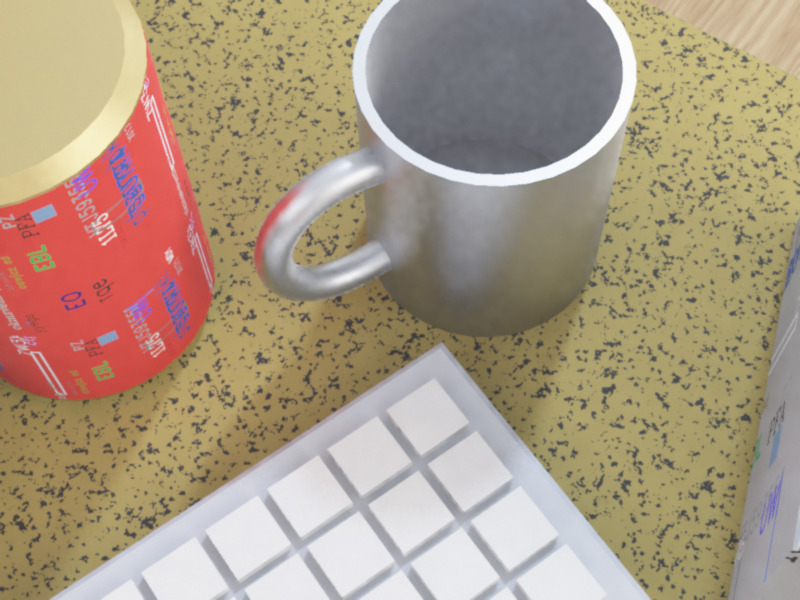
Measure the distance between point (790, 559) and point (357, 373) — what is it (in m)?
0.140

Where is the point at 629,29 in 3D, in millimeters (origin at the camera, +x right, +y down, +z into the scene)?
(76, -89, 424)

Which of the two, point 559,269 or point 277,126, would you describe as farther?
point 277,126

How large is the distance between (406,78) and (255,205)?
2.67 inches

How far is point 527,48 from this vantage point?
35.8 cm

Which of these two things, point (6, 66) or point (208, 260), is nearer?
point (6, 66)

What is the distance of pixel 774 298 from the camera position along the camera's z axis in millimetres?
377

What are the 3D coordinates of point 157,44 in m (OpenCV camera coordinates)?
(-0.080, -0.085, 0.426)

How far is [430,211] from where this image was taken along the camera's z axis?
0.319 m

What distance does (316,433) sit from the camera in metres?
0.345

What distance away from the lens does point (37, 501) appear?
353mm

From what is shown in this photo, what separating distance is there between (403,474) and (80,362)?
9.1 centimetres

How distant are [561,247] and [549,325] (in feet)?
0.141

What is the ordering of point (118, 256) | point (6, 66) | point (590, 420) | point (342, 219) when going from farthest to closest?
point (342, 219) → point (590, 420) → point (118, 256) → point (6, 66)

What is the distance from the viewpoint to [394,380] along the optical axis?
1.155ft

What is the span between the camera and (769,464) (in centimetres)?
32.3

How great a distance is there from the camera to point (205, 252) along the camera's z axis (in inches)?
14.29
